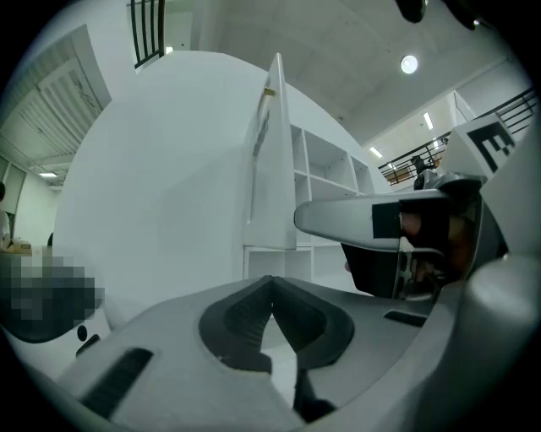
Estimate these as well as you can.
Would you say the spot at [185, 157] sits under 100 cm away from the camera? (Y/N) Y
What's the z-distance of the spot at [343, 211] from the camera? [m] 0.072 m
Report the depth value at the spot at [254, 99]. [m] 0.886 m
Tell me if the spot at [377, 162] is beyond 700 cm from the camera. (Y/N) N
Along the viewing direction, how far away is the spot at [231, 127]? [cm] 73.6 cm
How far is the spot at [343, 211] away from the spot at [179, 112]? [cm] 109.7 cm
